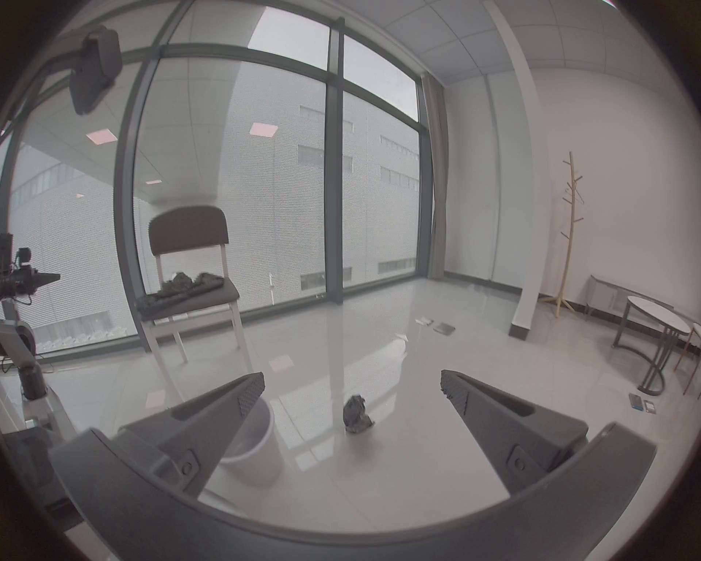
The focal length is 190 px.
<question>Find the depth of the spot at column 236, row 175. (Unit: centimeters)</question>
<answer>107.7</answer>
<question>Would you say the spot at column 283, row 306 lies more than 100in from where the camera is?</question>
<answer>no</answer>
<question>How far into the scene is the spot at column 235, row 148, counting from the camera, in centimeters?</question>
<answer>101.9</answer>
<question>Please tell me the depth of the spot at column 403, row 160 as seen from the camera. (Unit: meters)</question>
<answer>2.011</answer>
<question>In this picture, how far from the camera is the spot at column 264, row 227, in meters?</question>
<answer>1.289</answer>
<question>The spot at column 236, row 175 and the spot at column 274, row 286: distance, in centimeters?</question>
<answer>86.1</answer>
